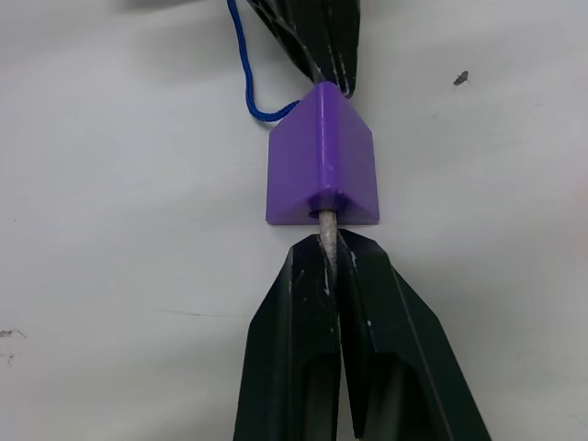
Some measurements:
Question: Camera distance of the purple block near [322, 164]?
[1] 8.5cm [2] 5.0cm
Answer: [1]

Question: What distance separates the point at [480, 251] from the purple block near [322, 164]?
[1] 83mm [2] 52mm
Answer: [2]

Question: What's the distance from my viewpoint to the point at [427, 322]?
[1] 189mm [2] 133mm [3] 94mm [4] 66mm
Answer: [4]

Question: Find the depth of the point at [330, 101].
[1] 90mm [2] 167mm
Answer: [1]

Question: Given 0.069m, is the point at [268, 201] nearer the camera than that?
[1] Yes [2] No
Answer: [2]

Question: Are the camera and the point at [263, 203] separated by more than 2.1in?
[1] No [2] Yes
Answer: [2]

